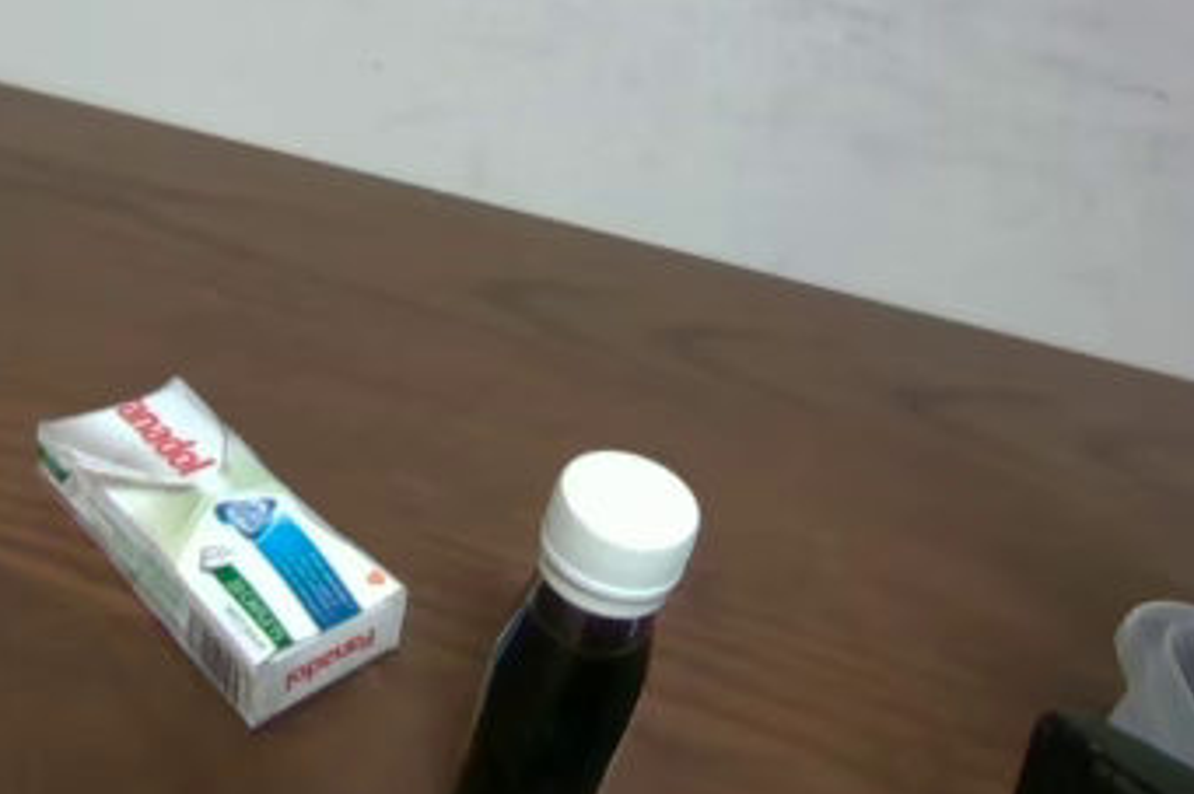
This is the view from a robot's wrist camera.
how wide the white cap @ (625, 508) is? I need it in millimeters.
28

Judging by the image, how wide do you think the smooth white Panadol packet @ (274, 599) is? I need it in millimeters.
49

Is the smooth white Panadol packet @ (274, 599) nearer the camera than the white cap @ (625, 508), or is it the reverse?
white cap

